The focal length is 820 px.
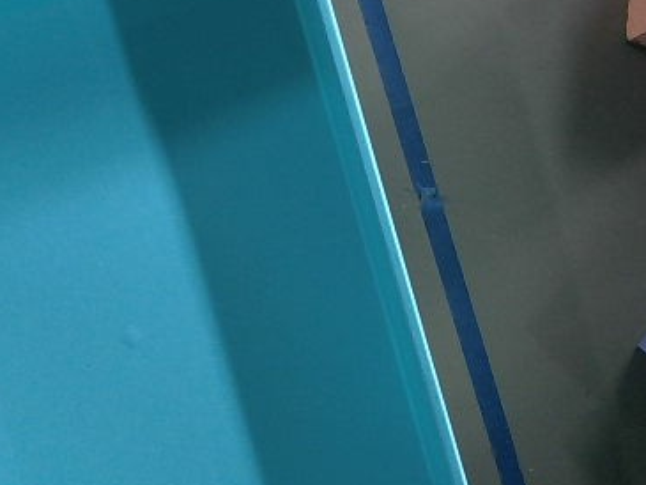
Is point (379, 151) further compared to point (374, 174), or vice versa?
point (379, 151)

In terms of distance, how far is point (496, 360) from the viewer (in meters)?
0.370

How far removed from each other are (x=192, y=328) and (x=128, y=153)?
8.2cm

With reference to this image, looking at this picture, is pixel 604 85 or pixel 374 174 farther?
pixel 604 85

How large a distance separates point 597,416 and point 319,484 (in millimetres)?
128

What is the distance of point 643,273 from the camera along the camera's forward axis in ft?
1.193

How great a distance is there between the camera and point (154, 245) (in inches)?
14.47

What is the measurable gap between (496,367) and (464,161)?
9.3 centimetres

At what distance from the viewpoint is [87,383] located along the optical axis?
0.375 m

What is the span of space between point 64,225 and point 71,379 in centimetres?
6.9

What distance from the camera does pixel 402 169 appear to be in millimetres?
362

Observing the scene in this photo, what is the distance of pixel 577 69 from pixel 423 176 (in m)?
0.082

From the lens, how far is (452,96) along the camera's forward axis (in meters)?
0.358

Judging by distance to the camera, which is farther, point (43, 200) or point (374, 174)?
point (43, 200)

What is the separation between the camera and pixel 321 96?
35.7cm

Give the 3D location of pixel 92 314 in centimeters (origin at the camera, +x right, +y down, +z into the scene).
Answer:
(-10.2, 3.1, 37.2)

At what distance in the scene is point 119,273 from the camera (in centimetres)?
36.9

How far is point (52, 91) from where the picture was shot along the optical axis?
0.362 metres

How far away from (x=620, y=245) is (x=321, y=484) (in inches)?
6.73

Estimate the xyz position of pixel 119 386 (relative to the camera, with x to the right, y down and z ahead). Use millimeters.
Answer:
(-90, 64, 375)

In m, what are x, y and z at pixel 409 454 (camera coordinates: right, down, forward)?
(0.039, 0.095, 0.375)
